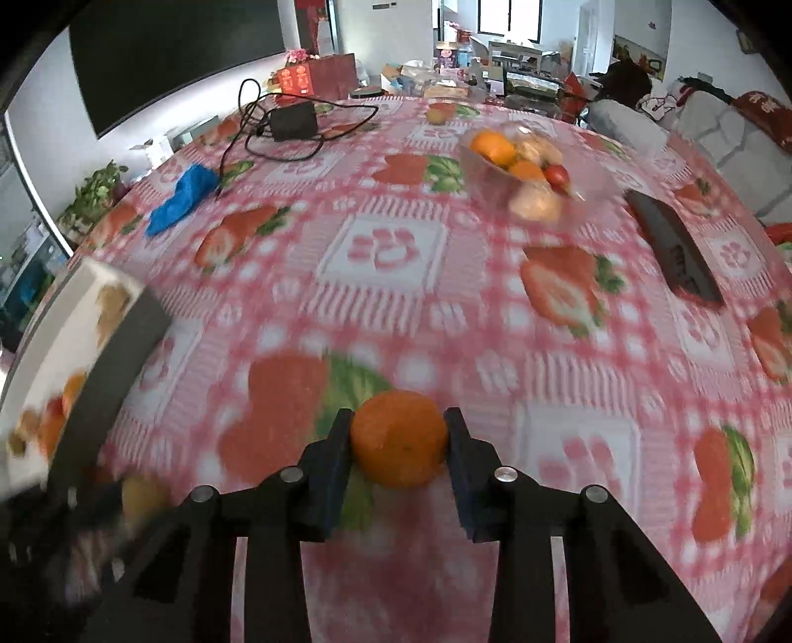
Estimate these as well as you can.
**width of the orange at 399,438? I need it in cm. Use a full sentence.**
The orange at 399,438 has a width of 3.3 centimeters.

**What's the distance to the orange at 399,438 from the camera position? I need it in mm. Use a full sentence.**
The estimated depth of the orange at 399,438 from the camera is 92 millimeters.

